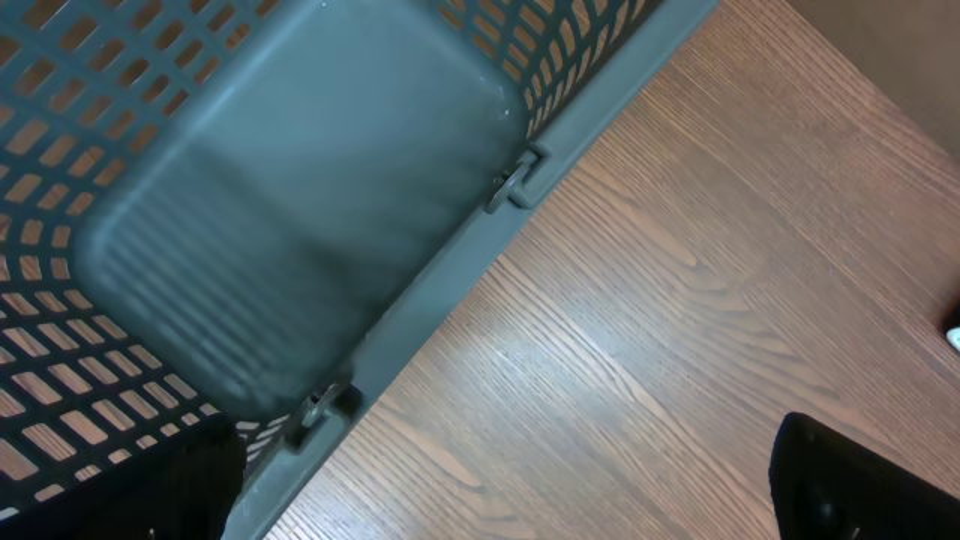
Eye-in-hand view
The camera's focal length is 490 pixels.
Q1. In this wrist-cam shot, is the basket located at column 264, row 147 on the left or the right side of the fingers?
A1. left

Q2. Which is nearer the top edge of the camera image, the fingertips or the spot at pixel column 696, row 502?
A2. the fingertips

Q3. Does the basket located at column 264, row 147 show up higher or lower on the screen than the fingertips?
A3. higher

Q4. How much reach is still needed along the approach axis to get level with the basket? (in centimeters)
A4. approximately 36.5 cm

